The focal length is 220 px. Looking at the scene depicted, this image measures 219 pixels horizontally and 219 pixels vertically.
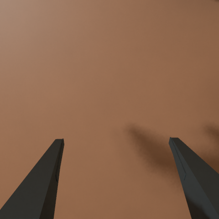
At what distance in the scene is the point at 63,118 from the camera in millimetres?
197

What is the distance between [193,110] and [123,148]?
0.230 ft

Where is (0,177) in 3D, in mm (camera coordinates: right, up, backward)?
(-110, -69, -219)

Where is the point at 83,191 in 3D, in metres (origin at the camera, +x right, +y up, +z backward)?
(-0.027, -0.083, -0.226)

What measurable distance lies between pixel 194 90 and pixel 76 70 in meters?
0.099

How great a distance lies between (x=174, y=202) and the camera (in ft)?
0.761

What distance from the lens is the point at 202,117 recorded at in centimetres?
19.9

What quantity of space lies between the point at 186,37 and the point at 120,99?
0.070 m

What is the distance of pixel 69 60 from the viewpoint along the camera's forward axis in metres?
0.179

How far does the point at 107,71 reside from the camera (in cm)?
18.3

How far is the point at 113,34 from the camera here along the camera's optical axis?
0.173 metres

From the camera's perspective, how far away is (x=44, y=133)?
20.2 cm

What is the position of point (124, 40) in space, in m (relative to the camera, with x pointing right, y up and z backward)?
(0.012, 0.054, -0.175)

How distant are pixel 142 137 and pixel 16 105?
0.382 ft

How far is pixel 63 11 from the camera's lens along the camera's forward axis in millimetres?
166

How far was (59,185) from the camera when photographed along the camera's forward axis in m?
0.223
